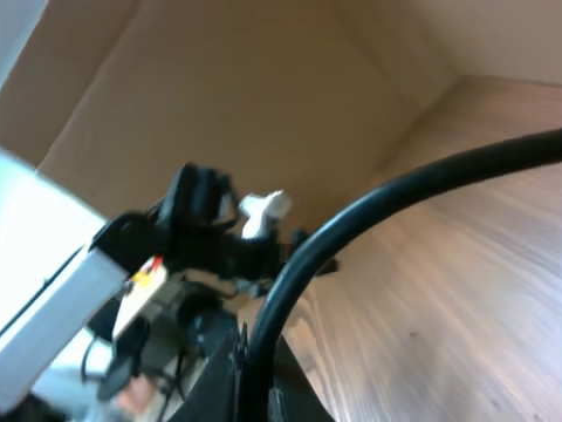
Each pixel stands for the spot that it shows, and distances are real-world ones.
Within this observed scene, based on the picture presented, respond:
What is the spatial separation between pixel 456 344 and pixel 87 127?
78.3 cm

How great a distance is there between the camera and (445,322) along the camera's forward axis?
547 mm

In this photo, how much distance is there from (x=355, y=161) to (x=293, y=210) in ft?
0.609

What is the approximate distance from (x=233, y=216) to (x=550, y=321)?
387 millimetres

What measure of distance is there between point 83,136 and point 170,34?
28.6 centimetres

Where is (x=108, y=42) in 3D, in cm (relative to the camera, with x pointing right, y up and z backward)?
(-34.0, 33.0, -72.0)

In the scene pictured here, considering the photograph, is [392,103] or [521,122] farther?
[392,103]

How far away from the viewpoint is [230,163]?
0.848 m

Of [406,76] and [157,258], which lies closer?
[157,258]

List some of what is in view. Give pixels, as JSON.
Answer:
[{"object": "cable", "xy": [447, 176]}]

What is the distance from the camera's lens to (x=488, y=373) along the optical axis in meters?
0.467

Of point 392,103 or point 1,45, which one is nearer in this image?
point 392,103

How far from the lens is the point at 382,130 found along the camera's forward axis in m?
0.884

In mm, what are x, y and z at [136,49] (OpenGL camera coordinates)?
(-287, 320, -732)

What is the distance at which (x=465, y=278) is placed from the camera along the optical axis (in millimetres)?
564

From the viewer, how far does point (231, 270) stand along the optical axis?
452 millimetres

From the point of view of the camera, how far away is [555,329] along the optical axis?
0.444m

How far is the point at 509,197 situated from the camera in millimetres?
587
